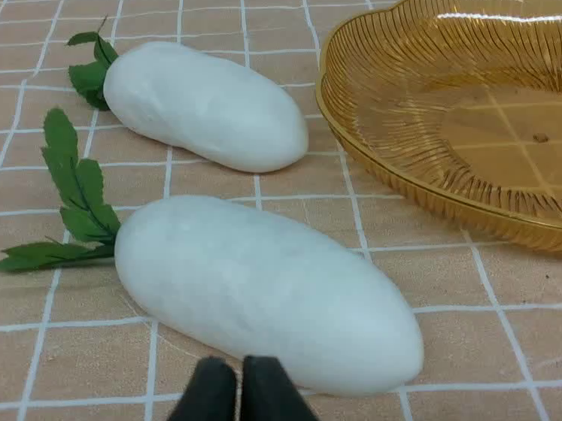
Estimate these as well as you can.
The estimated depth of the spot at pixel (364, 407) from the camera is 25 centimetres.
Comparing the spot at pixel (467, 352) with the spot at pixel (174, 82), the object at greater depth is the spot at pixel (174, 82).
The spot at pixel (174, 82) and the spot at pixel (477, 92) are 19 centimetres apart.
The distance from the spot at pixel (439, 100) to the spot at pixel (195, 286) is 23 centimetres.
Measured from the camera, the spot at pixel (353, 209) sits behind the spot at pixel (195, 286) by 10 centimetres.
